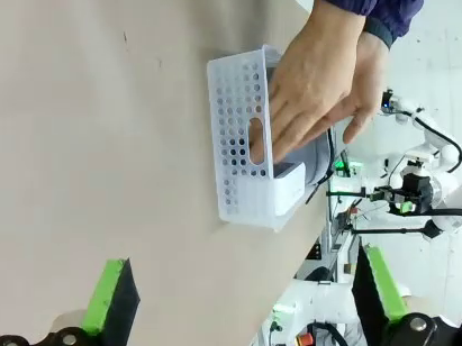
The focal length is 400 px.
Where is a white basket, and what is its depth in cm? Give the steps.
Location: (260, 196)
Opposite edges: (262, 47), (278, 229)
Apparent size = sqrt((278 - 262)^2 + (229 - 47)^2) = 183 px
Actual size ≈ 20.8 cm
Depth = focal length * actual size / apparent size = 400 * 20.8 / 183 = 45.5 cm
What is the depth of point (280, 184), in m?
0.484
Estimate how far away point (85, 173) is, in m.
0.290
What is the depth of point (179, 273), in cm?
40.5
